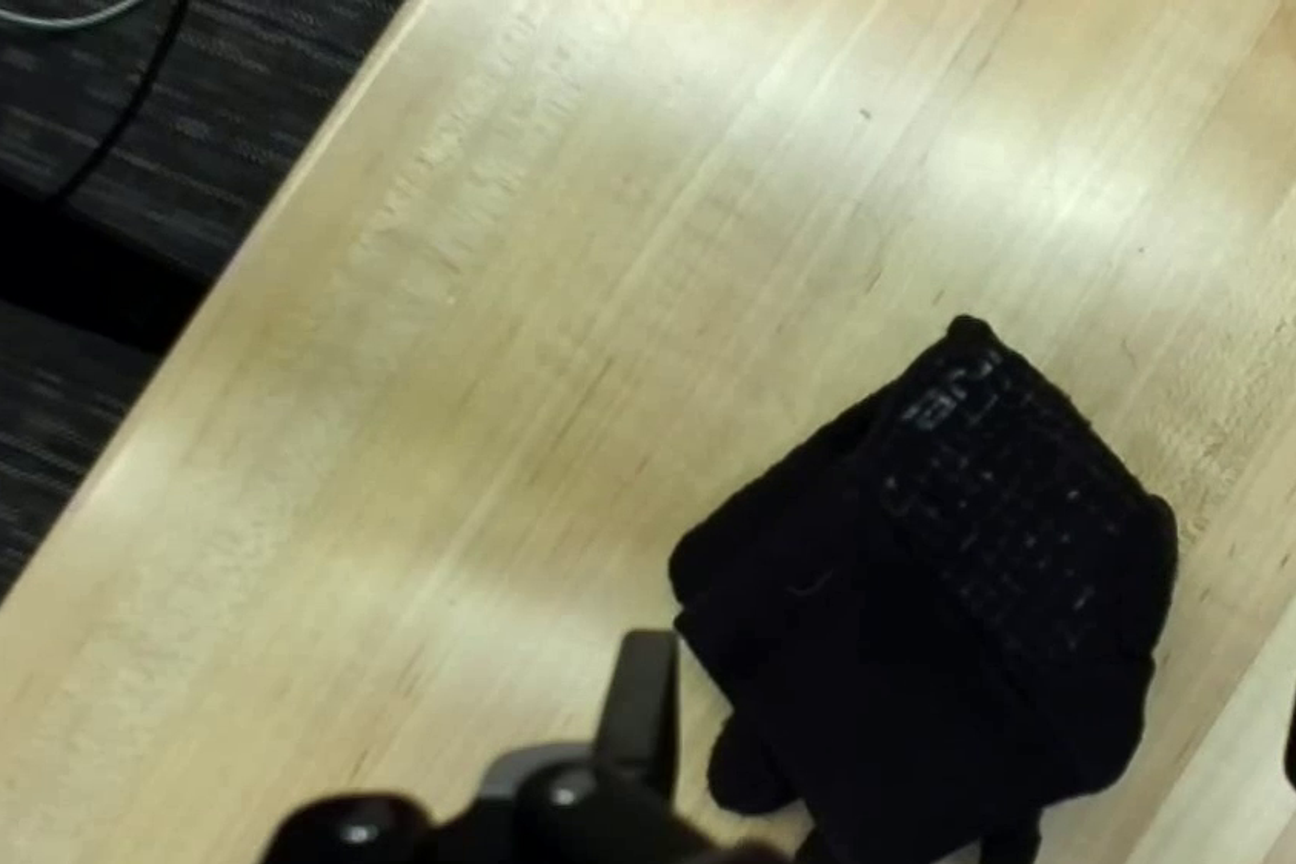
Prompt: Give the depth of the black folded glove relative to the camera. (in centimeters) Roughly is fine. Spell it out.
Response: twenty-four centimetres

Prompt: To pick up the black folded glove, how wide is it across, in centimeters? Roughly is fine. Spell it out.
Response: ten centimetres

